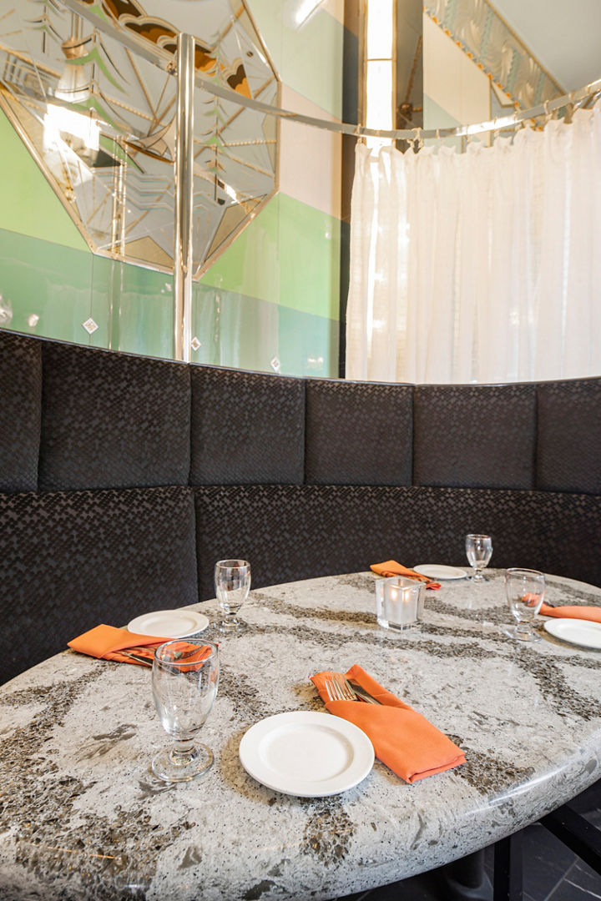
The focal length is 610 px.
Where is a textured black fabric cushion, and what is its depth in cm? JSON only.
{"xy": [112, 420], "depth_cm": 171.3}
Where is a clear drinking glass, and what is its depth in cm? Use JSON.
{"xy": [183, 706], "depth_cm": 67.7}
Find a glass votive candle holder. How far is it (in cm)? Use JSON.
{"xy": [399, 601], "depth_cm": 110.1}
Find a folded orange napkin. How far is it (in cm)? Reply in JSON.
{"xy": [395, 729], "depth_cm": 73.3}
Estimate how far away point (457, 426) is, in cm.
232.8
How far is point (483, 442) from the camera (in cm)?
229.4
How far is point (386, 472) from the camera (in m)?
2.31
